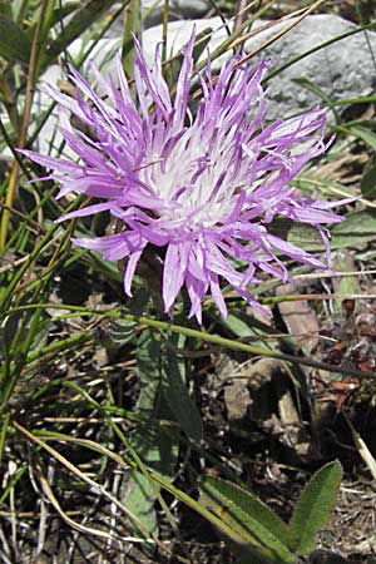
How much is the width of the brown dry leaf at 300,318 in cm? ~0.6 centimetres
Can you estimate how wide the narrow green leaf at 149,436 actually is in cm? ~0.9 centimetres
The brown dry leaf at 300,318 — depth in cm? ~27.0 centimetres
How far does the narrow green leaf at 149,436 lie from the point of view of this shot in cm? ~25.1 centimetres
